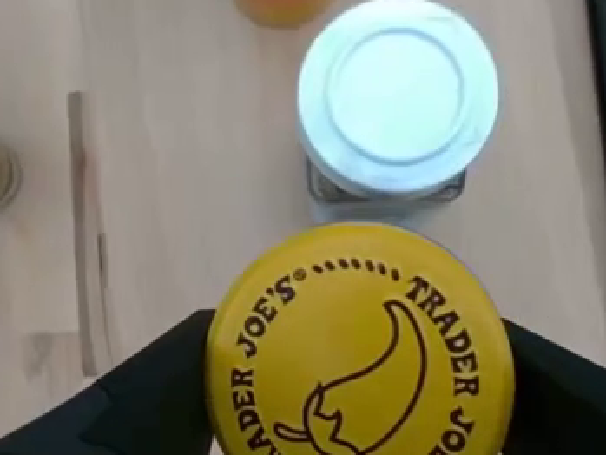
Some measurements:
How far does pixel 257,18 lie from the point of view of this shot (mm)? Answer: Pixel 257,18 sits about 234 millimetres away.
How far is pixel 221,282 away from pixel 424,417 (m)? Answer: The distance is about 0.157 metres.
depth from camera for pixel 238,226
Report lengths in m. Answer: Roughly 0.232 metres.
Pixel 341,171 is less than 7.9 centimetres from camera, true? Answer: no
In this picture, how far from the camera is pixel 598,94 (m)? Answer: Pixel 598,94 sits about 0.363 metres away.
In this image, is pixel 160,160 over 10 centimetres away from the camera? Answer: yes
